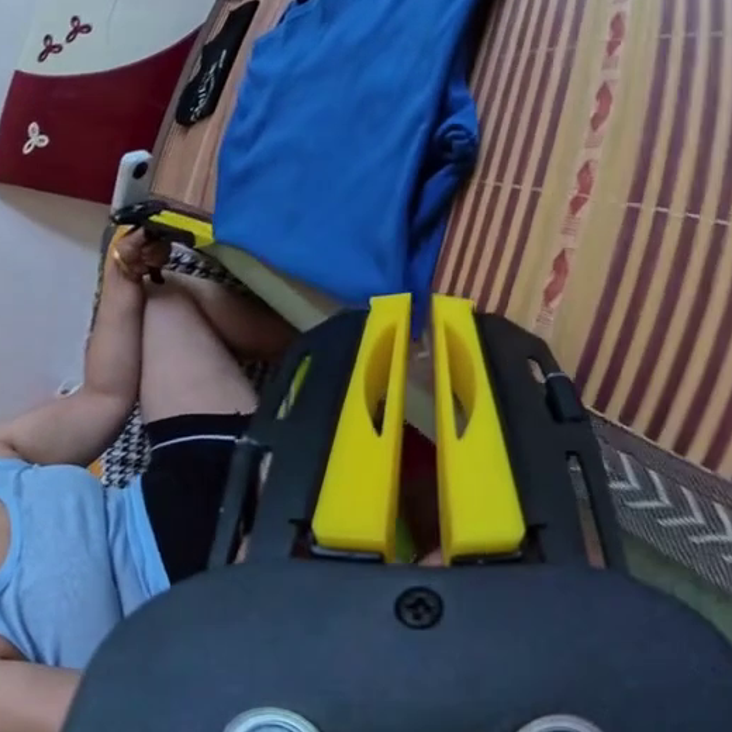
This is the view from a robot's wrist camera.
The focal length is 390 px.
The surface at (506, 193) sits twenty-two centimetres from the camera.
Depth-wise, of the surface at (544, 296) and the surface at (731, 230), the nearer is the surface at (731, 230).
The surface at (538, 261) lies at roughly twenty centimetres from the camera.
From the lens, the surface at (729, 45) is about nine centimetres away.
Between the surface at (728, 82) and the surface at (278, 17), the more distant from the lens is the surface at (278, 17).
